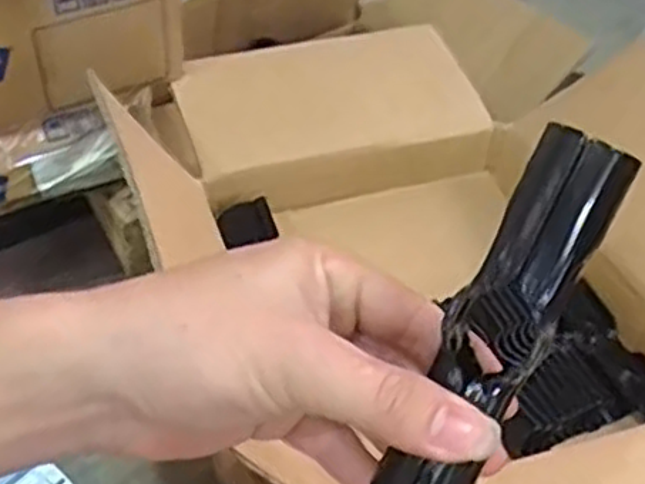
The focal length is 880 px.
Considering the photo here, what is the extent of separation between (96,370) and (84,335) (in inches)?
0.44

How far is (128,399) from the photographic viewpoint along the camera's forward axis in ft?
0.852

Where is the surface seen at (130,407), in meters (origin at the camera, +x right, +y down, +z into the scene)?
(-0.058, 0.050, 0.261)

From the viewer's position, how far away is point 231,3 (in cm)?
92.2

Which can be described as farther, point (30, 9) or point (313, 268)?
point (30, 9)

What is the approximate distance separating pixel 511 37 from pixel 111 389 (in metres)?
0.874

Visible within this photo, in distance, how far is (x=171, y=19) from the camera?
706 millimetres

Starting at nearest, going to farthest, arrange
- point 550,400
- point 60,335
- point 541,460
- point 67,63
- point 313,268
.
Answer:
point 60,335, point 313,268, point 541,460, point 550,400, point 67,63

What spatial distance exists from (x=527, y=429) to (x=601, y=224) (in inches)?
13.83

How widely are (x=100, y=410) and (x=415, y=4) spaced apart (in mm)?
839

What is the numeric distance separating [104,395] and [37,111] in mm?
504

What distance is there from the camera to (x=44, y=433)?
0.262 meters

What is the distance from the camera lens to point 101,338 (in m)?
0.251

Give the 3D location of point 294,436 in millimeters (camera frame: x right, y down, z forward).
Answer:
(-10, 69, 313)

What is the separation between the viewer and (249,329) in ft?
0.856

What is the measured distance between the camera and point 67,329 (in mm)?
250

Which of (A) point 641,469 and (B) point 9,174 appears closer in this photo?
(A) point 641,469

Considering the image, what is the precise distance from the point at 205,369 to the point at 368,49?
61.3cm

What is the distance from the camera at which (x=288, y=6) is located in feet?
3.208

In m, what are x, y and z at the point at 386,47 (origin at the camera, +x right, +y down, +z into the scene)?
(0.060, -0.183, 0.830)

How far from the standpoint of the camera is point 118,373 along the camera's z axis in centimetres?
25.5

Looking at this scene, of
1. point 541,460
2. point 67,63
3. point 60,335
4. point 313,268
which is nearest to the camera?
point 60,335

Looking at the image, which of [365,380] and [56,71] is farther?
[56,71]
